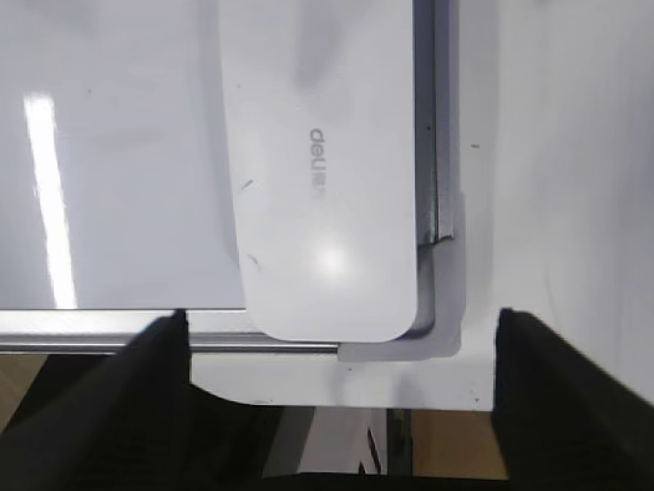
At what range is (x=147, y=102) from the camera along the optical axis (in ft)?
0.76

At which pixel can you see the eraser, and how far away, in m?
(320, 136), 0.191 m

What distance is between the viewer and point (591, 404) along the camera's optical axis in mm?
85

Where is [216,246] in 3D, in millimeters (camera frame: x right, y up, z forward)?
(-44, 0, 243)

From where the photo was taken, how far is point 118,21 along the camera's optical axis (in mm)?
226

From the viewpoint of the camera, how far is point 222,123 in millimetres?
230

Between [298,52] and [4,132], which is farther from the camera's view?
[4,132]

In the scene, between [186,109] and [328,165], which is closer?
[328,165]

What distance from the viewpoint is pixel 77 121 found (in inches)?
9.40

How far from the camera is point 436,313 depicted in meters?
0.23

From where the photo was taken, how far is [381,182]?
19.2 centimetres

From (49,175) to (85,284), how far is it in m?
0.05

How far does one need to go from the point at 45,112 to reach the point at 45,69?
0.054ft

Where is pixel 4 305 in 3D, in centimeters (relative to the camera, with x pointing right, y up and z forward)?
(-13.5, -2.5, 26.4)

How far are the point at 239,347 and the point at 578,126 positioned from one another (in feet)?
0.50

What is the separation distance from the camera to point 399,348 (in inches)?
9.16

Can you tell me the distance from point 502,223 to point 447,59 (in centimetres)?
6.6

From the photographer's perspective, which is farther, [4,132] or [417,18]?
[4,132]
